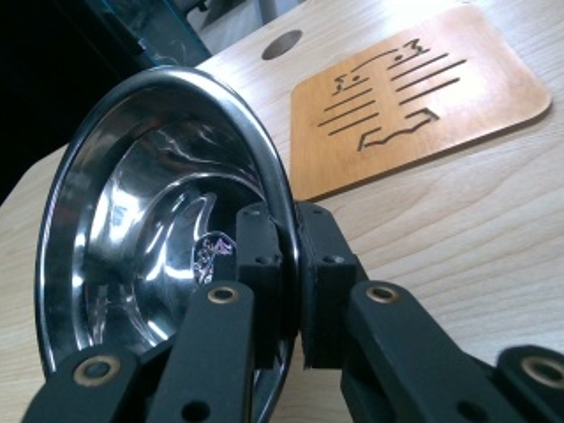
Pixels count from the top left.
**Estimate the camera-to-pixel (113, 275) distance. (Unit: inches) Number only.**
7.0

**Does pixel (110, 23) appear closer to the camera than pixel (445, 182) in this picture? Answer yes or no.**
no

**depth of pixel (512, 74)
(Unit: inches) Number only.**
8.3

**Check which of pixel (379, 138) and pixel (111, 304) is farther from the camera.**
pixel (379, 138)

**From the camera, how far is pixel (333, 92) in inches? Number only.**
11.4

